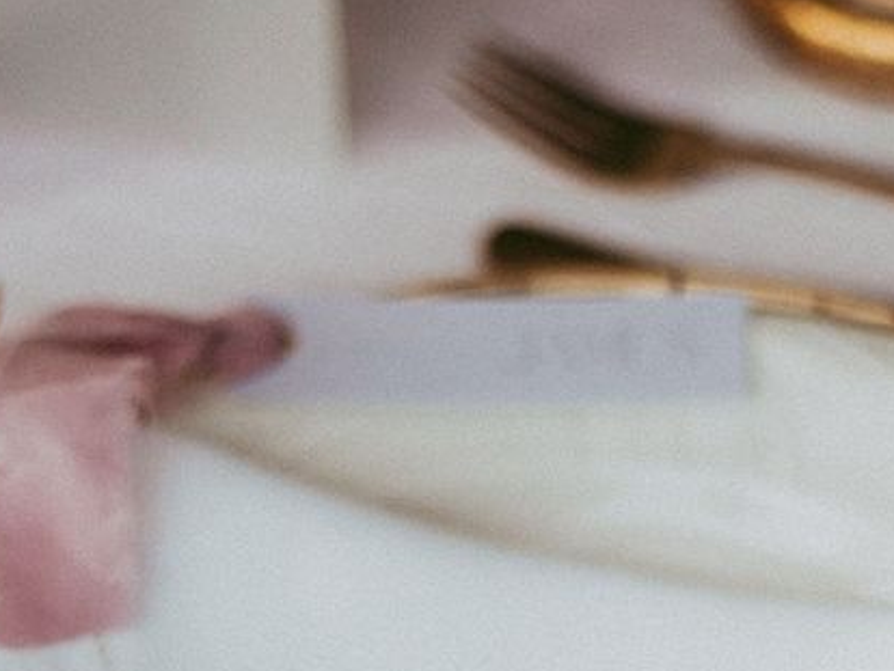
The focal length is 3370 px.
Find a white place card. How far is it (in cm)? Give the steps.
Location: (510, 348)
Endpoints: (242, 387), (743, 348)
Apparent span = √((743 − 242)² + (387 − 348)²) = 503 px
Physical span ≈ 9.9 cm
Depth = focal length × physical span / apparent span = 3370 × 9.9 / 503 = 66.3 cm
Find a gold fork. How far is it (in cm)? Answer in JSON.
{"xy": [702, 147], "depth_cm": 74.6}
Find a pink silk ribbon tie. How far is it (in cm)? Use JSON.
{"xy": [83, 452], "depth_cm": 61.5}
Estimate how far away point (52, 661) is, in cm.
59.5
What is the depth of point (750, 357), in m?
0.66
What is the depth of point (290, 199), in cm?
75.1
